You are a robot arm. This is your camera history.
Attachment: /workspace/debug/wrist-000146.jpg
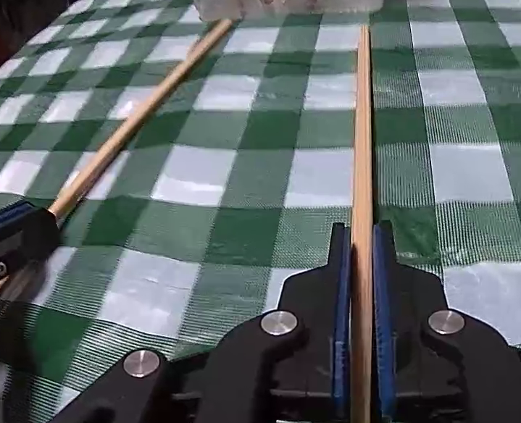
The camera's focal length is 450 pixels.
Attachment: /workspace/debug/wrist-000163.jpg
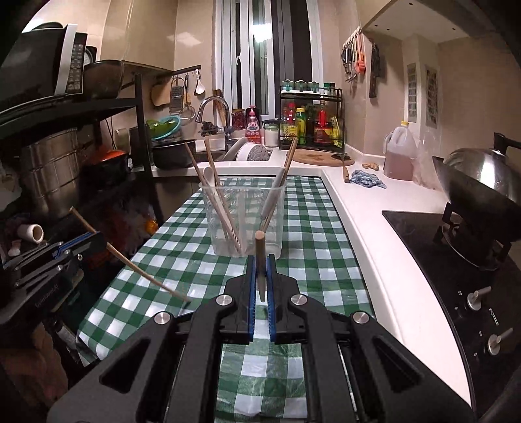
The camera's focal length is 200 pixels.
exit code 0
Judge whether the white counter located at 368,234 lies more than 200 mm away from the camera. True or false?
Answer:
True.
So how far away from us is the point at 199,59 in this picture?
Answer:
Approx. 1078 mm.
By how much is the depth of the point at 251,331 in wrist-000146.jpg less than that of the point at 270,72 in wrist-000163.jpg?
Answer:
1083 mm.
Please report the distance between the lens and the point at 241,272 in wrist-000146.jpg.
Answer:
Approx. 156 mm.
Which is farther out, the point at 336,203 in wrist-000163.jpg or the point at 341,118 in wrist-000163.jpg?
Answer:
The point at 341,118 in wrist-000163.jpg.
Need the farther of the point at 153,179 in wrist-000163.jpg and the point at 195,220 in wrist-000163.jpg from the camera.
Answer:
The point at 153,179 in wrist-000163.jpg.
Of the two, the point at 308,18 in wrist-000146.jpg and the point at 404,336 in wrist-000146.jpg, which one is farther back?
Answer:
The point at 308,18 in wrist-000146.jpg.
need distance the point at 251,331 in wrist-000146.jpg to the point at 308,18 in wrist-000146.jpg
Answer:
Approx. 248 mm.
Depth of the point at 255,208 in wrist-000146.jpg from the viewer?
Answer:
Approx. 175 mm.
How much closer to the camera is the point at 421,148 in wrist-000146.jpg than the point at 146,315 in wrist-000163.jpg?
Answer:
84 mm.
